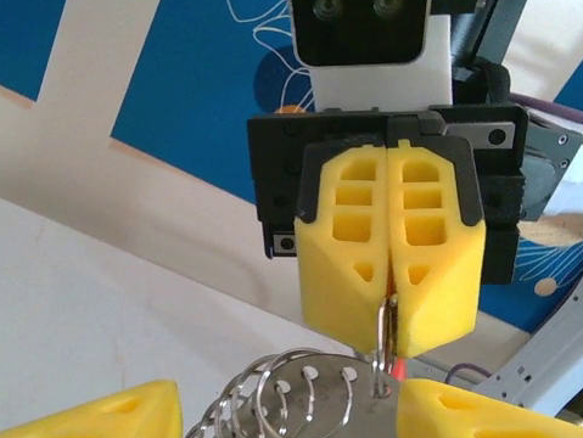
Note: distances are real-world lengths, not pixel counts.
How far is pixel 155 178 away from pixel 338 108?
0.58m

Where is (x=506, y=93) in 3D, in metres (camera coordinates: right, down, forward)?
(0.108, -0.063, 0.243)

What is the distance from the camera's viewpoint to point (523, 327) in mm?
839

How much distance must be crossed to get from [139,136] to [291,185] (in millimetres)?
566

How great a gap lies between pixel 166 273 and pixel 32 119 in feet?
0.96

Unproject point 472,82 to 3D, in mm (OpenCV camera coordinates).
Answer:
(91, -69, 243)

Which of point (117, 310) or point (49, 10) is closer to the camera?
point (117, 310)

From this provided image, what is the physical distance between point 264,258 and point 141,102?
11.86 inches

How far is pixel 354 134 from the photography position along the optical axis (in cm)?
17.0

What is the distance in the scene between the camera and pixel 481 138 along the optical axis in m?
0.17

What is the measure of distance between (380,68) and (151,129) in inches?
22.59

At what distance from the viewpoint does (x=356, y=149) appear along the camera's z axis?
15.3cm

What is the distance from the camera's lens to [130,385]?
1.633 feet

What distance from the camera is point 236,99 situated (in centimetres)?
67.6

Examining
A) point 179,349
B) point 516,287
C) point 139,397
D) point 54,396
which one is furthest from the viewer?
point 516,287

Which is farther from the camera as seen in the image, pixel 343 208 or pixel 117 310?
pixel 117 310

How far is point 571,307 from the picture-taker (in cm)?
45.7

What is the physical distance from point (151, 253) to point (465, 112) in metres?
0.67

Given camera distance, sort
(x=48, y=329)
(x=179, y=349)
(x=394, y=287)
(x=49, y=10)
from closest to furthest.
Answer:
(x=394, y=287)
(x=48, y=329)
(x=179, y=349)
(x=49, y=10)

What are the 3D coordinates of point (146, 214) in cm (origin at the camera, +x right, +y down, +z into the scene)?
(-22.6, -0.7, 74.1)

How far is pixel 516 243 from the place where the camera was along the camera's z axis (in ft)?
0.59

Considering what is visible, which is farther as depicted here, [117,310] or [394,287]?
[117,310]

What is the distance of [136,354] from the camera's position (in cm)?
53.6
